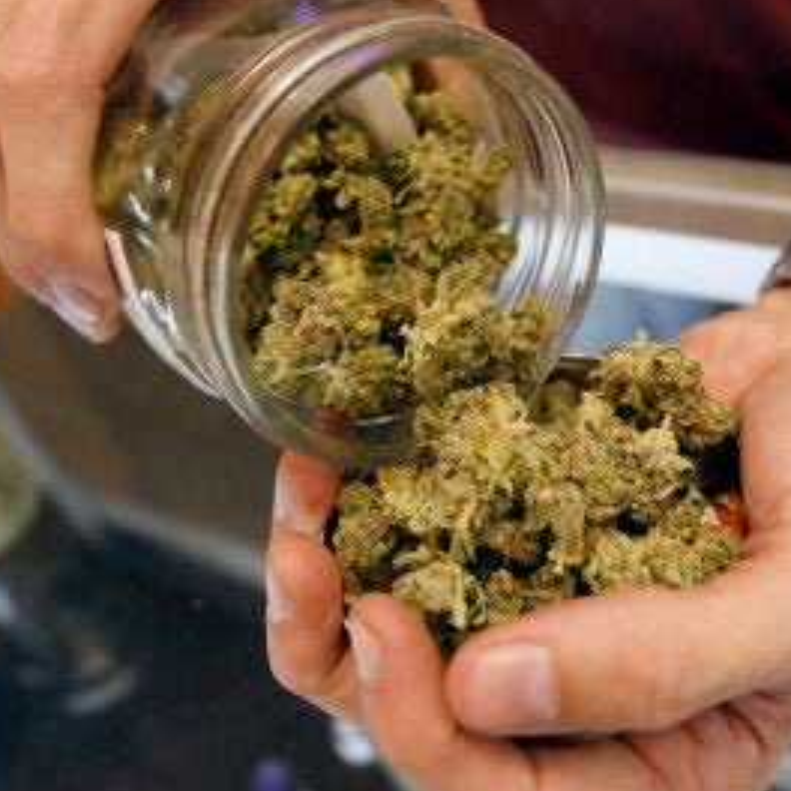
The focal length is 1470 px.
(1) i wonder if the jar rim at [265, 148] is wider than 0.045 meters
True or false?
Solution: True.
